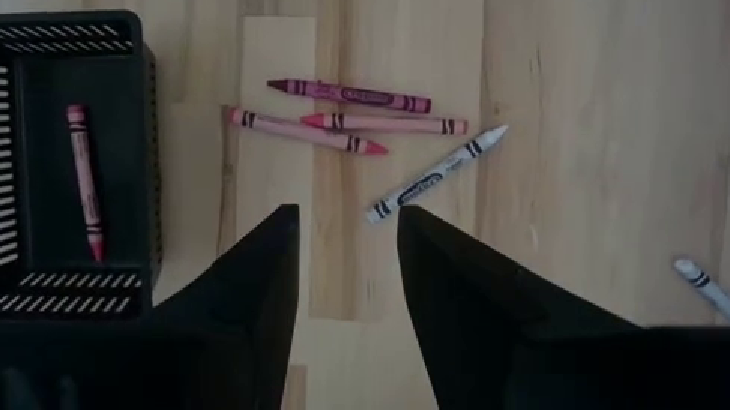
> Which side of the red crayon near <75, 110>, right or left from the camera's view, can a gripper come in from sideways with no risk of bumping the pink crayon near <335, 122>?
left
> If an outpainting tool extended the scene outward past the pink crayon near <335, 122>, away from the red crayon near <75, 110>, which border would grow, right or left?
right
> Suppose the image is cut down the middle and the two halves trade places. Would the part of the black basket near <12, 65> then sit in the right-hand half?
yes
